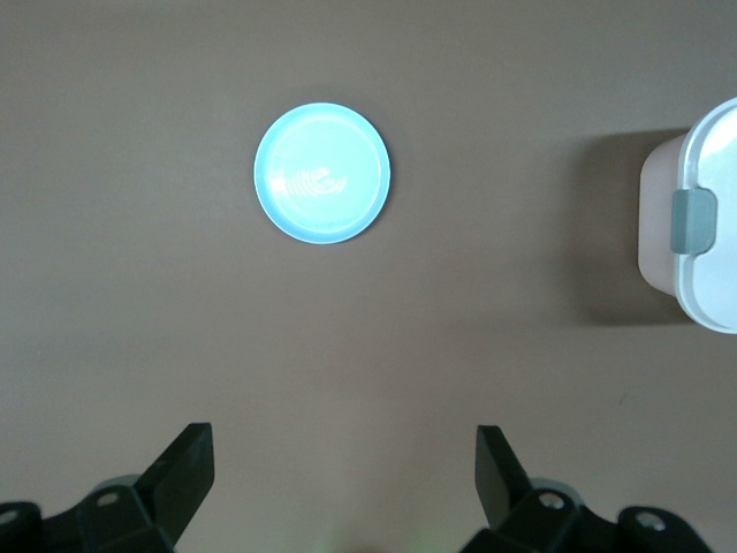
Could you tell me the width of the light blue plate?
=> around 182 millimeters
